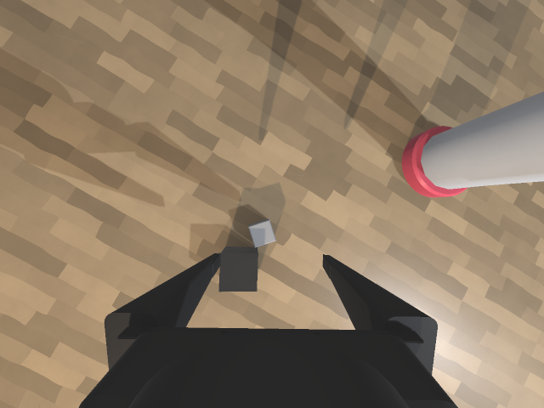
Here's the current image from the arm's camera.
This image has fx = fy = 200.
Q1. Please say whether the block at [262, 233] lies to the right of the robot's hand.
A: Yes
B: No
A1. B

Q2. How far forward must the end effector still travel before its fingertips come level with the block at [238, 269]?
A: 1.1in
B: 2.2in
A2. A

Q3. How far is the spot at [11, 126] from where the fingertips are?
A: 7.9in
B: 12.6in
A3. B

